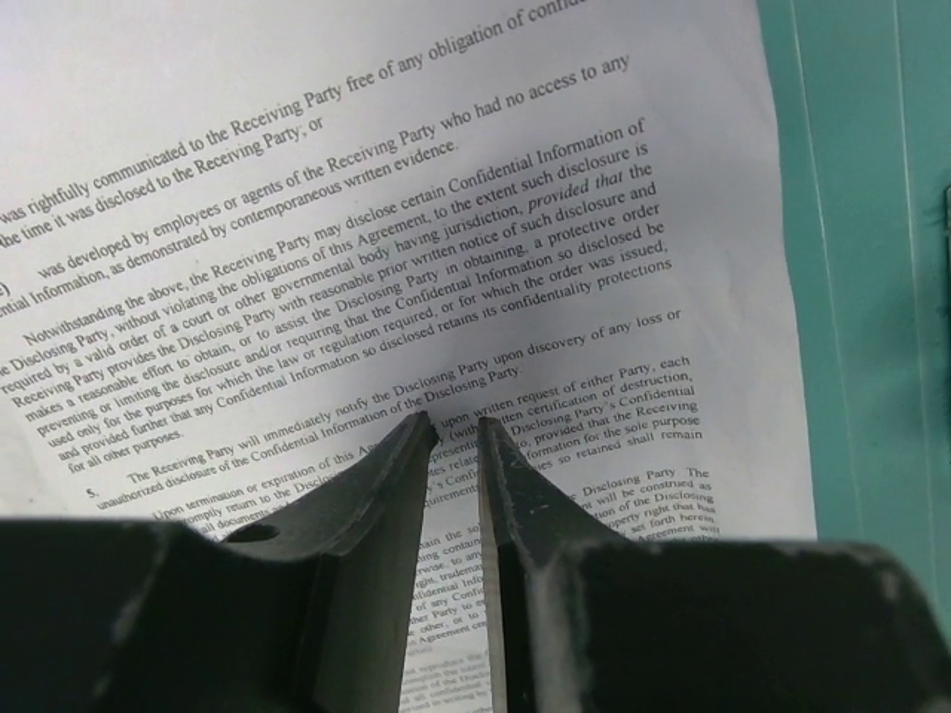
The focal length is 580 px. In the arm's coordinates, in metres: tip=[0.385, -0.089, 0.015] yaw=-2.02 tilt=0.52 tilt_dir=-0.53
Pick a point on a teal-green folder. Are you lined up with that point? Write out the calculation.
Teal-green folder: pixel (859, 67)
Where the gripper would land: (450, 421)
Error right in the image ≈ 0.088 m
Error up in the image ≈ 0.086 m
Image right, in the arm's axes = (cos(yaw), sin(yaw)) = (cos(-2.02), sin(-2.02)) = (-0.434, -0.901)
Image up, in the arm's axes = (-sin(yaw), cos(yaw)) = (0.901, -0.434)
Move = error right × image right + error up × image up = 0.088 × (-0.434, -0.901) + 0.086 × (0.901, -0.434) = (0.039, -0.117) m
New position = tip + move = (0.385, -0.089) + (0.039, -0.117) = (0.424, -0.206) m
Distance to move = √(0.039² + (-0.117)²) = 0.123 m
Lined up (within 0.02 m)? 0.123 ≥ 0.02, so no
